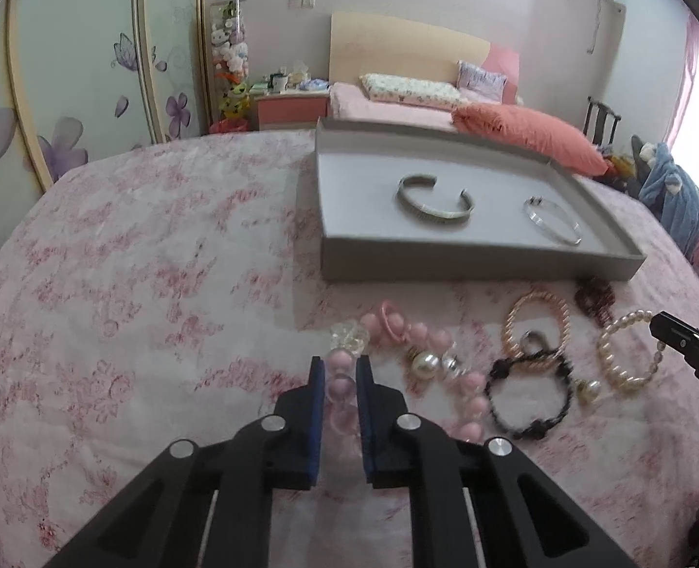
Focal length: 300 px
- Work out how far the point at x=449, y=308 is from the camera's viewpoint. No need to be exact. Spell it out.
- Seventeen centimetres
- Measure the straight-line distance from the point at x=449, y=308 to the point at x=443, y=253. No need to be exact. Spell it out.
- Three centimetres
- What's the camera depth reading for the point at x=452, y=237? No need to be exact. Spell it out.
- Twenty-two centimetres
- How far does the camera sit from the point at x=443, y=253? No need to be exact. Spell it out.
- Seventeen centimetres
